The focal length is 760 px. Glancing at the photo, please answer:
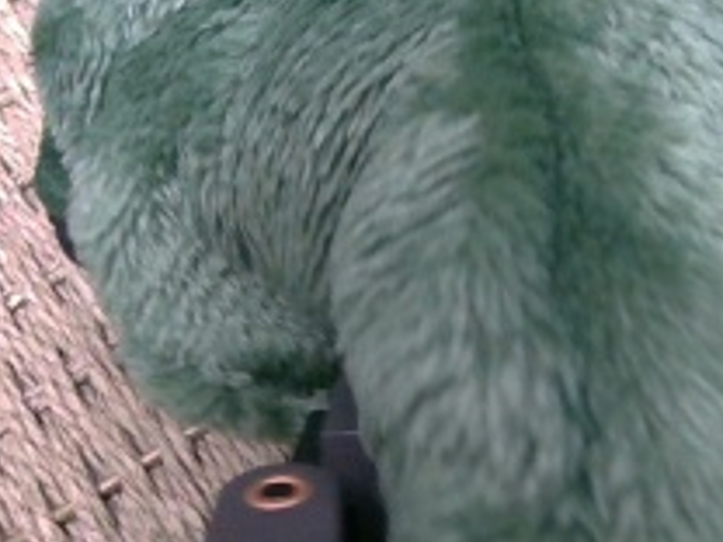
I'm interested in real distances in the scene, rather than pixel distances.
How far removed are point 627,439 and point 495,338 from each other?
0.015 m

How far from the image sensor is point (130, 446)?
0.566 ft

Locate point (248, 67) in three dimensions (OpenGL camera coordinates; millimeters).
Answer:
(-13, 24, -94)

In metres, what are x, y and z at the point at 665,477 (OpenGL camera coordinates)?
(0.026, -0.017, -0.060)

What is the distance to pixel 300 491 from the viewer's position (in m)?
0.075

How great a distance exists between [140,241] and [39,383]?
0.318ft

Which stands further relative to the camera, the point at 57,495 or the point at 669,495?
the point at 57,495

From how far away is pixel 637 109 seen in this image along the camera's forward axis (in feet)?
0.243

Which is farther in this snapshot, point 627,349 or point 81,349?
point 81,349

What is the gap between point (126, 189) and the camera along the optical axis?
100 millimetres

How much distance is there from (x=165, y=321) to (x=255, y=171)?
2.4 cm

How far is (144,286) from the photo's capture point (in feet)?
0.331

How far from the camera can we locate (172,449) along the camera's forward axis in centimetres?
17.1

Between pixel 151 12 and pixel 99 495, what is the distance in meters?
0.112

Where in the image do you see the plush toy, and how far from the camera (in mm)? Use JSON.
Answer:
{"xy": [554, 168], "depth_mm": 73}

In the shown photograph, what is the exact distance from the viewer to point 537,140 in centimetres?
7.4

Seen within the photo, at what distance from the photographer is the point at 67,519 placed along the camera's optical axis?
16.9cm

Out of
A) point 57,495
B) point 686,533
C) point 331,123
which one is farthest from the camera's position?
point 57,495
